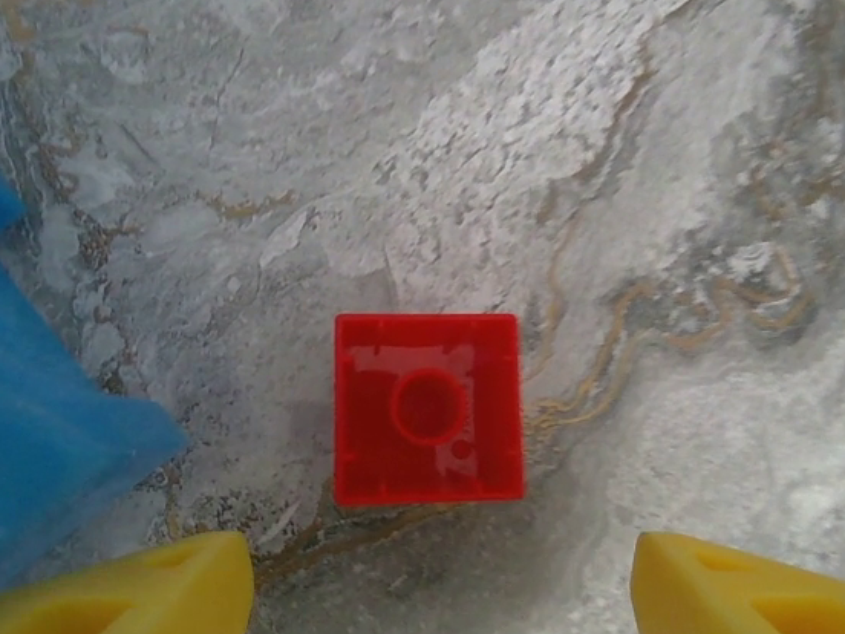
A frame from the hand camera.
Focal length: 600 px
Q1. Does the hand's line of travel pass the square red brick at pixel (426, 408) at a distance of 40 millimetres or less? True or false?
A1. True

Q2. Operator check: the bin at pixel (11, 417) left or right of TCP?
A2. Left

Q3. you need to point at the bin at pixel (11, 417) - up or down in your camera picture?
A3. Up

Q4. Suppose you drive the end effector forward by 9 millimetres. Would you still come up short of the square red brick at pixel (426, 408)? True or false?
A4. True

